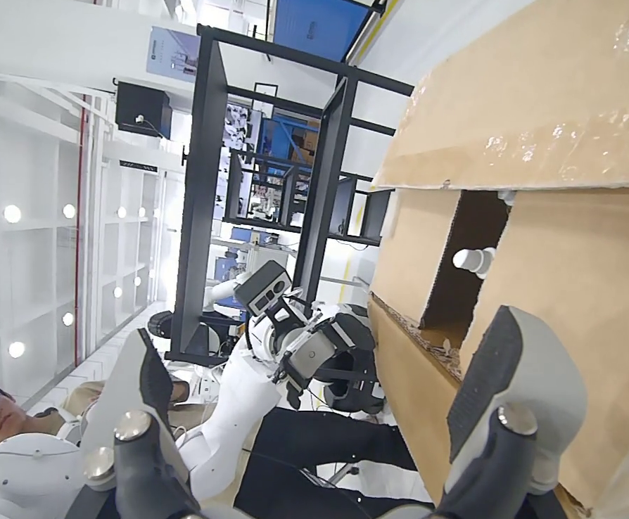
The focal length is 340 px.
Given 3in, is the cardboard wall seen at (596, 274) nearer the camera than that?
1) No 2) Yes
1
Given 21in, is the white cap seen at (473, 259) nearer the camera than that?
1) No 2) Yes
2
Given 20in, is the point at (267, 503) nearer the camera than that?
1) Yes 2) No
2
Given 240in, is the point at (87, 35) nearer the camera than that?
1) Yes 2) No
1
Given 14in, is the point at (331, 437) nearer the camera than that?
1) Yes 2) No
2
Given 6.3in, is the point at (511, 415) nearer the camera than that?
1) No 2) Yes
2
